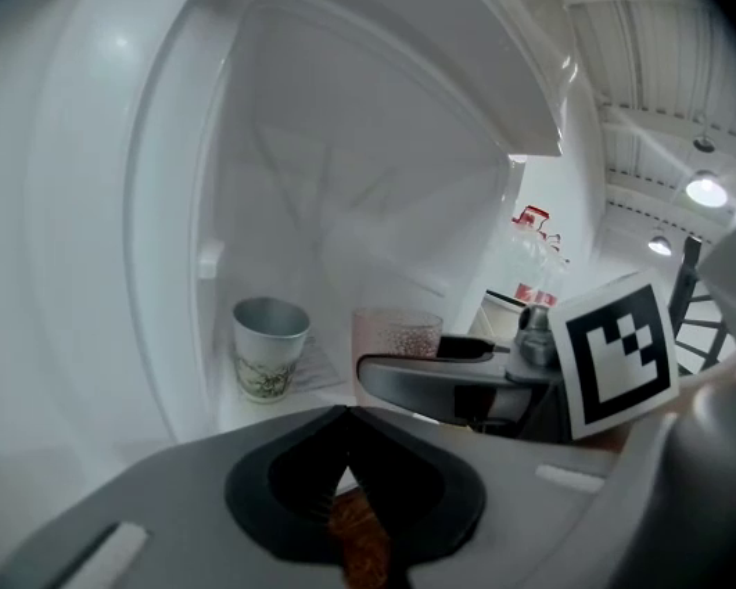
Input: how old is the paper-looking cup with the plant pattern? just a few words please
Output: can't tell from a photo
Input: Say which is more distant from the camera: pixel (x=383, y=294) or pixel (x=311, y=197).
Output: Pixel (x=383, y=294)
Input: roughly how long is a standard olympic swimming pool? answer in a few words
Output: 50 metres long
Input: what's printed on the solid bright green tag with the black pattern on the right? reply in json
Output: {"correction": "the tag is white, not green", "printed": "a black square marker pattern"}
Input: Which is the more distant of the open cabinet at (x=318, y=201) and pixel (x=365, y=218)?
Output: Pixel (x=365, y=218)
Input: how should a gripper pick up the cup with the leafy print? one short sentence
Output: grip it gently around the sides and keep it upright so it doesn't get crushed or tip over.
